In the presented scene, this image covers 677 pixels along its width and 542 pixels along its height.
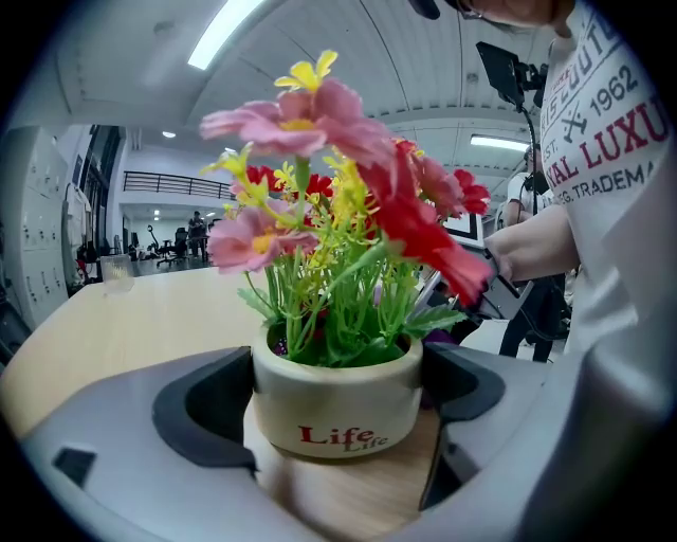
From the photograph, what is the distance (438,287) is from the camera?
16.1cm

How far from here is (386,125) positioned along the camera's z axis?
1972mm

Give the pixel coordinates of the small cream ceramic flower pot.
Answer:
(317, 408)
